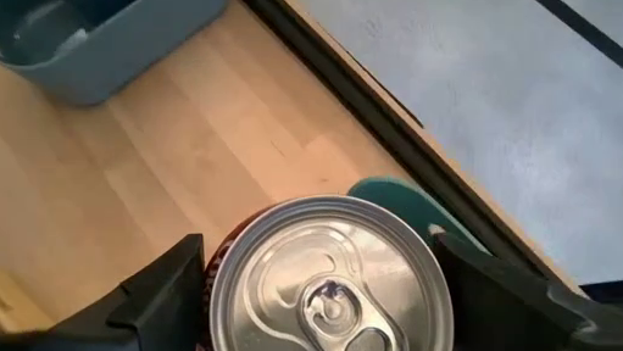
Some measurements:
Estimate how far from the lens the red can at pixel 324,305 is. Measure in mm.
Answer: Roughly 84 mm.
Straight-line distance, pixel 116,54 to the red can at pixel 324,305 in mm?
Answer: Roughly 283 mm.
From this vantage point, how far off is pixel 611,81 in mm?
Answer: Roughly 1381 mm.
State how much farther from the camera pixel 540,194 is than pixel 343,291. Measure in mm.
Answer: Roughly 1140 mm.
